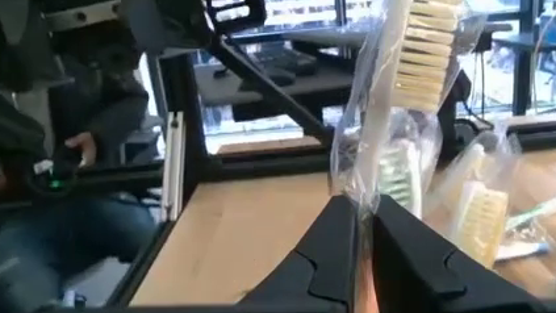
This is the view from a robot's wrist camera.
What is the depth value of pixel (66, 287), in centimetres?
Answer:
120.4 cm
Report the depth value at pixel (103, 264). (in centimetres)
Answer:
126.4 cm
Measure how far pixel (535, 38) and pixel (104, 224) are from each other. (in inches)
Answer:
85.6 in
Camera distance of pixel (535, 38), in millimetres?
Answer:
2075 mm
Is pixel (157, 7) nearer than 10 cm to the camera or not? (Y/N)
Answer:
N
